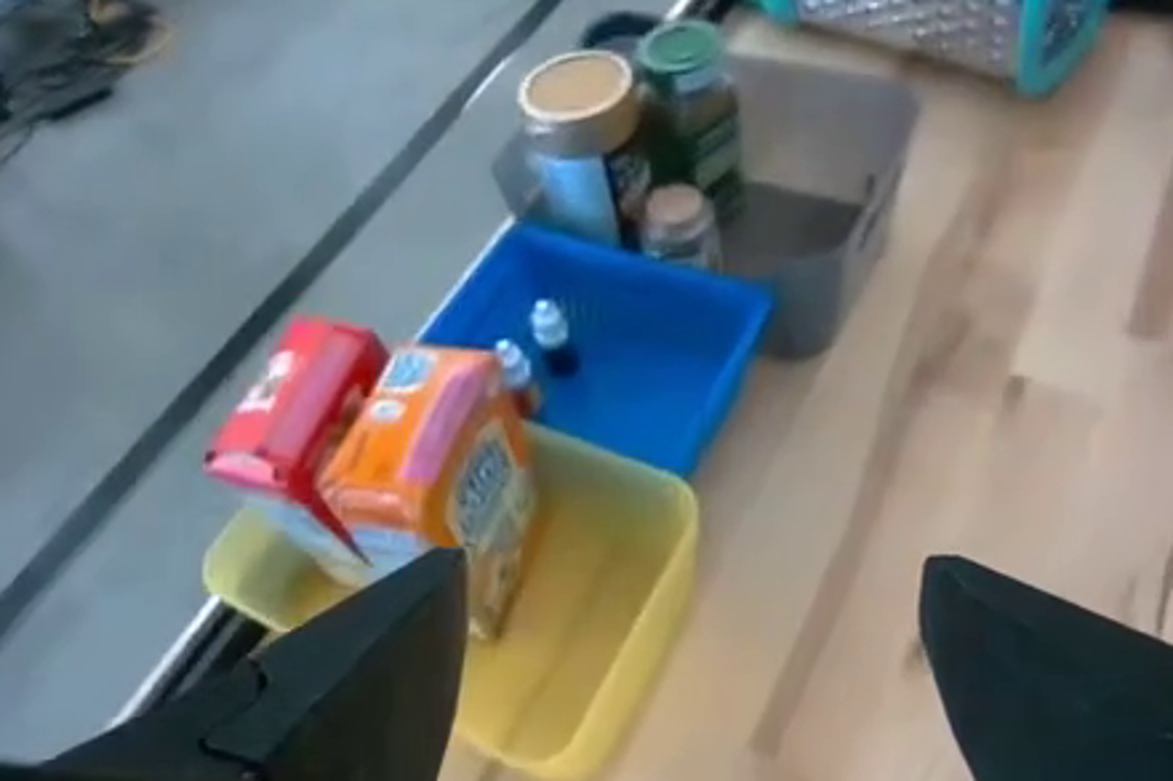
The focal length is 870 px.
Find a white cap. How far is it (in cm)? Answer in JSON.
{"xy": [547, 321], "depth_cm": 43.9}
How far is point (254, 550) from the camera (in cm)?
37.1
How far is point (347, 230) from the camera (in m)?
1.904
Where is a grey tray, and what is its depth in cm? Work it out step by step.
Location: (827, 121)
Edge pixels: (778, 356), (826, 70)
Size in the image = sqrt((826 - 778)^2 + (356 - 70)^2) = 290 px
Actual size: about 15.7 cm
Depth = focal length * actual size / size in the image = 870 * 15.7 / 290 = 47.1 cm
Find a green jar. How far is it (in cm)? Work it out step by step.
Location: (691, 86)
Edge pixels: (655, 127), (740, 115)
Size in the image = sqrt((740 - 655)^2 + (127 - 115)^2) = 86 px
Actual size: about 4.7 cm
Depth = focal length * actual size / size in the image = 870 * 4.7 / 86 = 47.5 cm
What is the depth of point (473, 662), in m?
0.389
